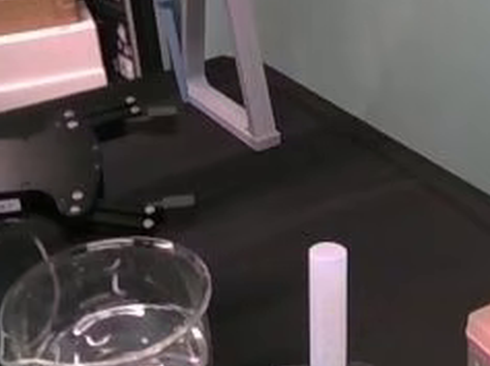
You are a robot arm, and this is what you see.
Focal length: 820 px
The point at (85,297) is 95 millimetres above the table.
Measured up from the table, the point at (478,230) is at 0 millimetres.
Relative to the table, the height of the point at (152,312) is 89 millimetres.
